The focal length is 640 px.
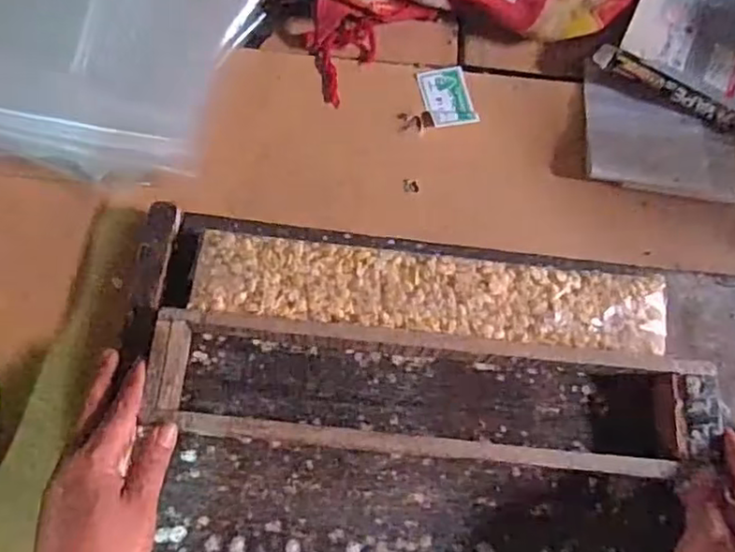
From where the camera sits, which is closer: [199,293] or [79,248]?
[199,293]

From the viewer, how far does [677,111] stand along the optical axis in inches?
24.55

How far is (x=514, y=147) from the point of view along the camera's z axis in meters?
0.611

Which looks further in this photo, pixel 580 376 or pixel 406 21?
pixel 406 21

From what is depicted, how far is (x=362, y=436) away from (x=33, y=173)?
0.360 m

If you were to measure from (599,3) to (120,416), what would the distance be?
56.7 centimetres

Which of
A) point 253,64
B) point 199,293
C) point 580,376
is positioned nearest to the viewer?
point 199,293

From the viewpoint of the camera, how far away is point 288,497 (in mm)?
487

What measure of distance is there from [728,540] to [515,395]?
165 millimetres

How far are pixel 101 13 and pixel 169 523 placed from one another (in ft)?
1.443

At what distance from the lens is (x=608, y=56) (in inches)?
24.08

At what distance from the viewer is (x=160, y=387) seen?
462 mm

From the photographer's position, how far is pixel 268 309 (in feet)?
1.611

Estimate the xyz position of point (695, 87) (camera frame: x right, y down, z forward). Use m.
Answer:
(0.311, -0.180, 0.619)

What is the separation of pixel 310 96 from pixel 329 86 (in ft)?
0.067

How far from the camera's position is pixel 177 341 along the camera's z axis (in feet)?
1.559

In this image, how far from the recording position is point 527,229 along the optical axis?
60.0 cm

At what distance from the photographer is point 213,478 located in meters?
0.484

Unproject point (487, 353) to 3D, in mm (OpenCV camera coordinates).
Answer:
(91, 59, 502)

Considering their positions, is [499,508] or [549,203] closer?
[499,508]

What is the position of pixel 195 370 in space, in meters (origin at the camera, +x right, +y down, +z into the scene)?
(-0.137, 0.074, 0.503)

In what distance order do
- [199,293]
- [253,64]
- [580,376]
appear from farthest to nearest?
[253,64]
[580,376]
[199,293]

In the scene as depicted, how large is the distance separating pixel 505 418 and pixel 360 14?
39.0cm
